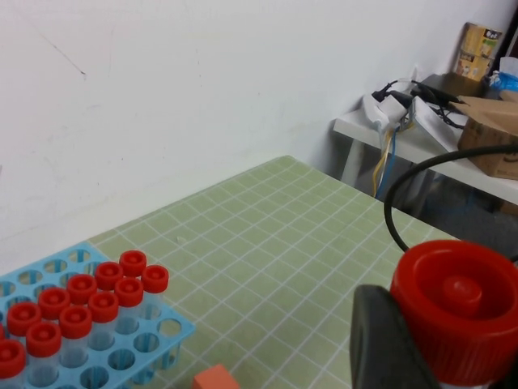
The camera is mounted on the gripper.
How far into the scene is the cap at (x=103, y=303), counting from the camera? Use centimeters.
Around 47.5cm
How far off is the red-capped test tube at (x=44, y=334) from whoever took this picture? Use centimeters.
Around 42.8cm
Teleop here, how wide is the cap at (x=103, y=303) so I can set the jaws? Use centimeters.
Around 2.6cm
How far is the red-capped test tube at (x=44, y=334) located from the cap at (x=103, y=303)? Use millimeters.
Around 61mm
